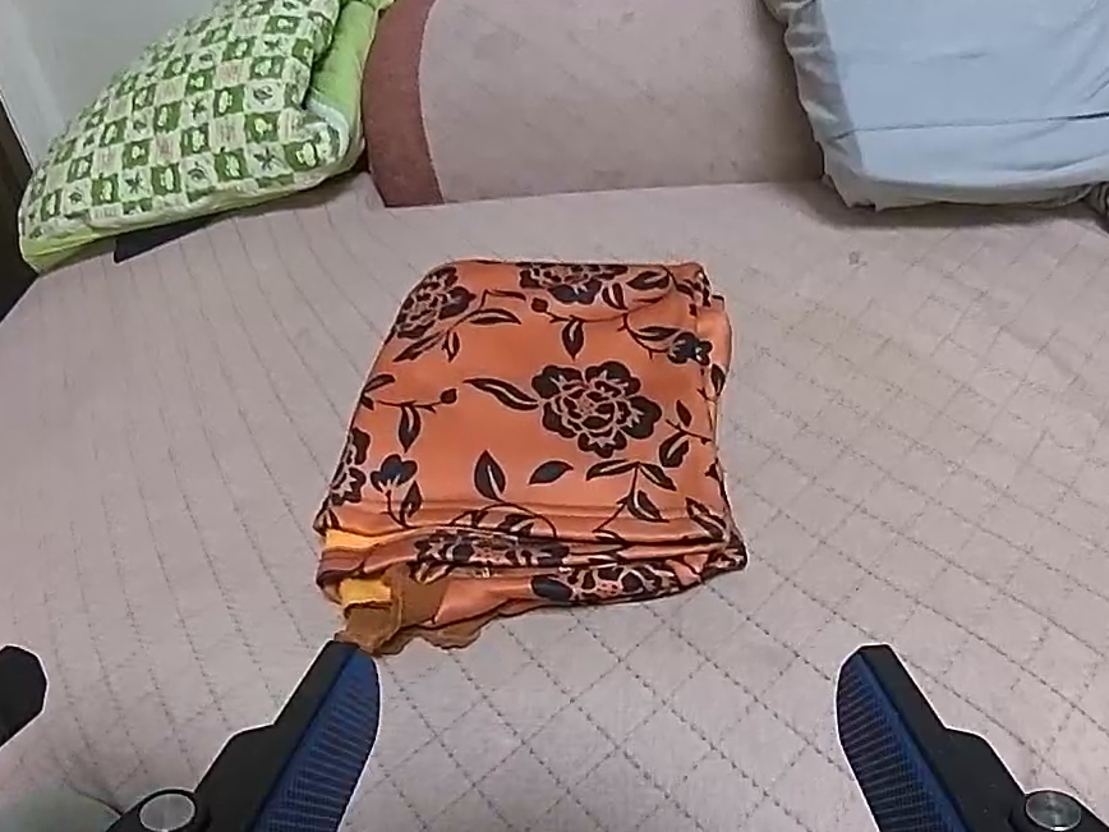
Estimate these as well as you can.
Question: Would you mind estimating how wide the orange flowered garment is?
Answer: About 21.9 cm, judging by the image.

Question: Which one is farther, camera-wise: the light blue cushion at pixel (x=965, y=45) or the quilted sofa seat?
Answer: It would be the light blue cushion.

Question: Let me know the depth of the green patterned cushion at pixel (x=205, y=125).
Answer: 75.2 cm.

